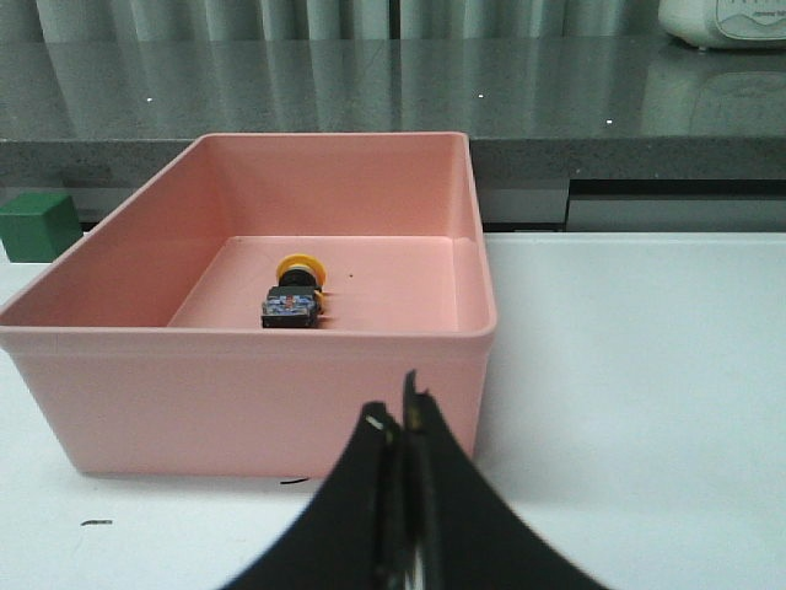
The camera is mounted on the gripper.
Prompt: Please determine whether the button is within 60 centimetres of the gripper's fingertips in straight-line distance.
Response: Yes.

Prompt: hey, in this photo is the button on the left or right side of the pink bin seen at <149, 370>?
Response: right

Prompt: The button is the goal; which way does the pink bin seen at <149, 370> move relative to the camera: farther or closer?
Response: farther

